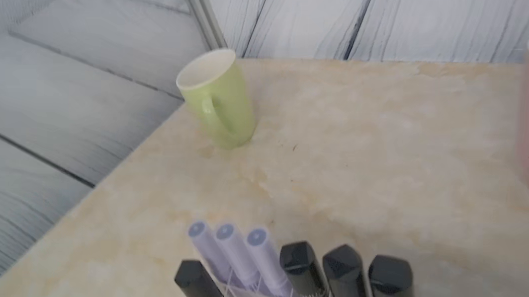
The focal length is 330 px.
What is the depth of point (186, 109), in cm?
56.7
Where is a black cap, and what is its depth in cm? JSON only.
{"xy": [341, 260], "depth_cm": 17.4}
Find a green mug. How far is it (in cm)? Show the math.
Pixel: (222, 91)
Edges: (201, 55), (231, 147)
Size in pixels = √((231 − 201)² + (147 − 55)²) = 97 px
Actual size ≈ 11.8 cm
Distance from the camera = focal length × actual size ÷ size in pixels = 330 × 11.8 ÷ 97 = 40.1 cm
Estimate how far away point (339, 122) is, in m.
0.393
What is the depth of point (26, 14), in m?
0.460
